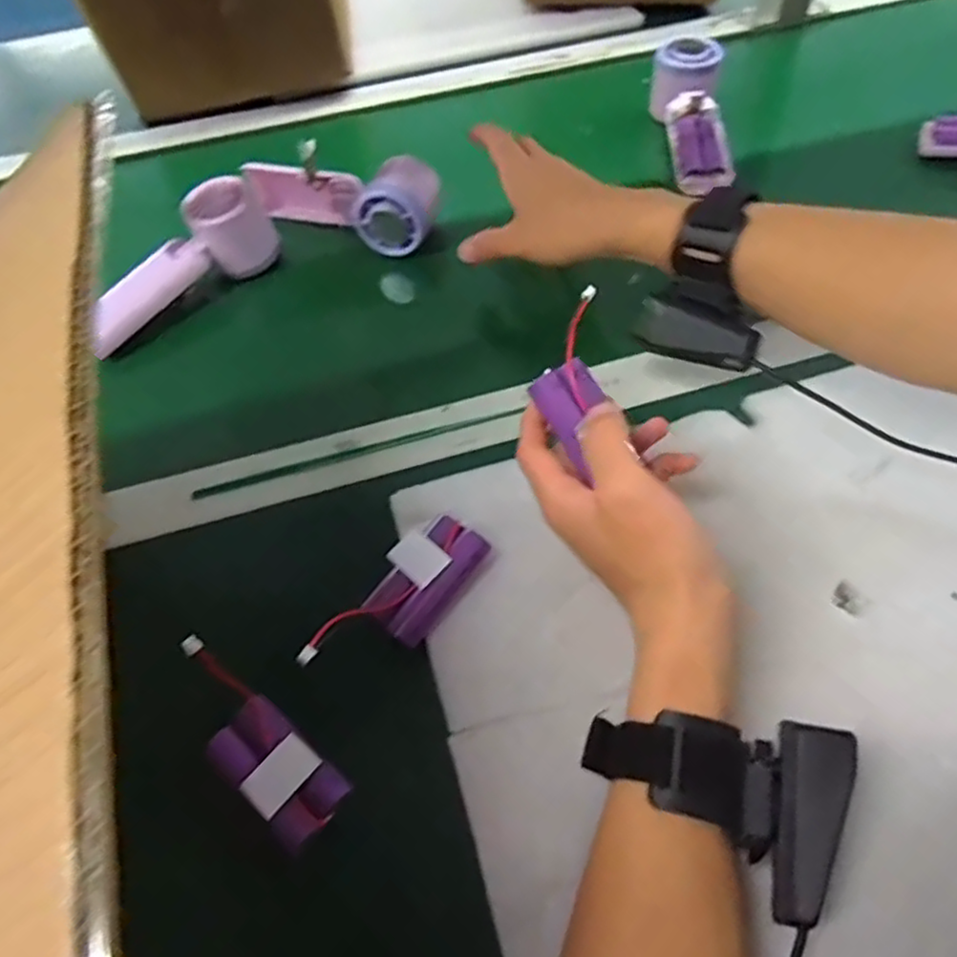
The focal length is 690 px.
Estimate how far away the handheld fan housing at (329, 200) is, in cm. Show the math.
Endpoints: (242, 165), (430, 229)
Actual size ≈ 15.9 cm
Size in pixels = √((430 − 242)² + (229 − 165)²) = 199 px
Depth = focal length × actual size / size in pixels = 690 × 15.9 / 199 = 55.1 cm
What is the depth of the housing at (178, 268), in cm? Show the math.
Endpoints: (94, 325), (274, 225)
Actual size ≈ 15.2 cm
Size in pixels = √((274 − 94)² + (325 − 225)²) = 206 px
Depth = focal length × actual size / size in pixels = 690 × 15.2 / 206 = 50.9 cm
